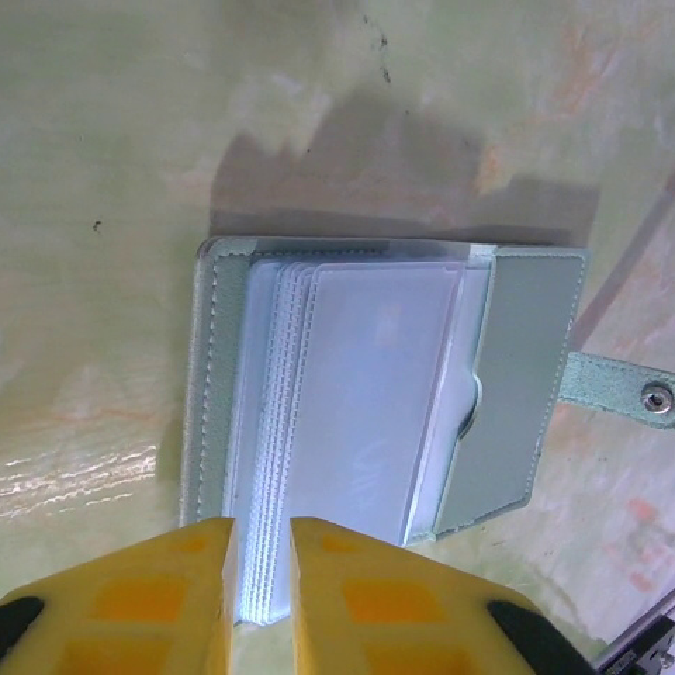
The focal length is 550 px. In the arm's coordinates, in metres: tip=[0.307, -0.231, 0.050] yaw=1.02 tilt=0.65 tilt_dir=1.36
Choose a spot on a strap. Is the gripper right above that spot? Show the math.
Strap: at (660, 400)
Going straight down, the gripper lands at: (166, 427)
Offset right in the picture ~ 0.178 m
Offset up in the picture ~ -0.024 m (as if seen from straight overhead; perspective puts the point's pixel above the landing spot)
Picture right, in the arm's axes = (cos(yaw), sin(yaw)) = (cos(1.02), sin(1.02)) = (0.523, 0.852)
Picture up, in the arm's axes = (-sin(yaw), cos(yaw)) = (-0.852, 0.523)
Move = offset right * picture right + offset up * picture up = 0.178 * (0.523, 0.852) + (-0.024) * (-0.852, 0.523) = (0.114, 0.139) m
New position = tip + move = (0.307, -0.231) + (0.114, 0.139) = (0.421, -0.092) m
Length of the move = sqrt(0.114**2 + 0.139**2) = 0.180 m
Lined up (within 0.02 m)? 0.180 >= 0.02, so no
